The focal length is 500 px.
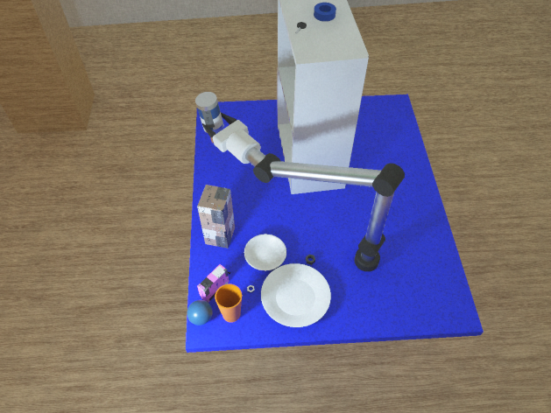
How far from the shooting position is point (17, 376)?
206.3 cm

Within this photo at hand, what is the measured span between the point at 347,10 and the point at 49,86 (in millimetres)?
1873

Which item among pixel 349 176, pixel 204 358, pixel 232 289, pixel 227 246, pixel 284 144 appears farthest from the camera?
pixel 204 358

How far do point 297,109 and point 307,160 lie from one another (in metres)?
0.211

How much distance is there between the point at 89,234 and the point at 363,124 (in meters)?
1.460

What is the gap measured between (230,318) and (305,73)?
65.8 centimetres

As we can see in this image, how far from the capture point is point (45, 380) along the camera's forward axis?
6.742 feet

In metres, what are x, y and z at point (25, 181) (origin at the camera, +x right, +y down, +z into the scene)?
(-1.322, -0.132, 2.667)

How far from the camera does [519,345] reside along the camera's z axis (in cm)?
214.2

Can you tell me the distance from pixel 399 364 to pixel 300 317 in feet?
3.059

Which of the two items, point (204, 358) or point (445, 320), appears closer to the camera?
point (445, 320)

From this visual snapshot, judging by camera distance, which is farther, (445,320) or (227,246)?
(227,246)

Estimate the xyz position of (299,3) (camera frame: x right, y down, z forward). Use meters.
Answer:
(0.063, -0.547, 1.352)

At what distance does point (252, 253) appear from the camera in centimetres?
147.7

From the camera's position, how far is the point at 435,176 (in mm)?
2688

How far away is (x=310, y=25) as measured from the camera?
1291 millimetres

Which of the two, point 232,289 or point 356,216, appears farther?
point 356,216

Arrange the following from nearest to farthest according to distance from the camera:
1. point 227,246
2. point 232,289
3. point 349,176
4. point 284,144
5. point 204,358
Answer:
point 349,176 → point 232,289 → point 227,246 → point 284,144 → point 204,358

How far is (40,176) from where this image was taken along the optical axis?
2.688 metres

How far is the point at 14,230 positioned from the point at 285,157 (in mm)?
1567

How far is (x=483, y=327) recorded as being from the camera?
7.178 feet

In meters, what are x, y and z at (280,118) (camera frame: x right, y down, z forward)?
(0.018, -0.307, 1.755)

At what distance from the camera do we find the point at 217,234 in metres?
1.443
